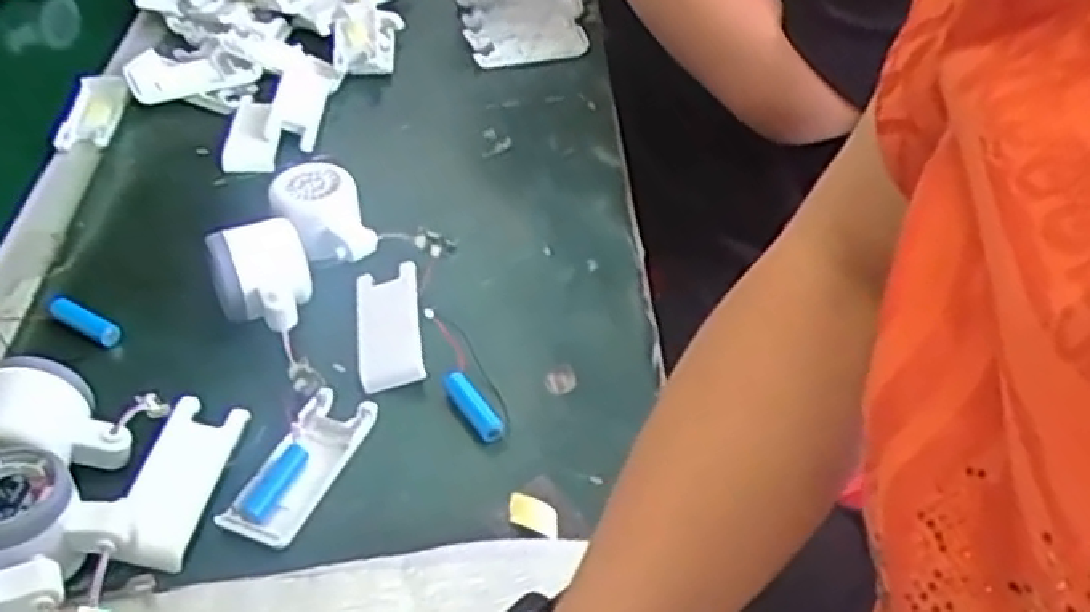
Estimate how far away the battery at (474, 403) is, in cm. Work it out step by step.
Edge pixels: (447, 374), (499, 439)
Actual size ≈ 4.9 cm
Size in the image = √((499 − 447)² + (439 − 374)²) = 83 px
Focal length ≈ 1000 px
Distance = focal length × actual size / size in the image = 1000 × 4.9 / 83 = 59.0 cm
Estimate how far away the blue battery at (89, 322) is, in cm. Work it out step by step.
Edge pixels: (50, 302), (120, 342)
Actual size ≈ 5.2 cm
Size in the image = √((120 − 50)² + (342 − 302)²) = 81 px
Distance = focal length × actual size / size in the image = 1000 × 5.2 / 81 = 64.2 cm
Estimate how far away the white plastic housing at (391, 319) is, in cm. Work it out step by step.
Edge pixels: (368, 273), (380, 392)
Actual size ≈ 7.5 cm
Size in the image = √((380 − 368)² + (392 − 273)²) = 120 px
Distance = focal length × actual size / size in the image = 1000 × 7.5 / 120 = 62.5 cm
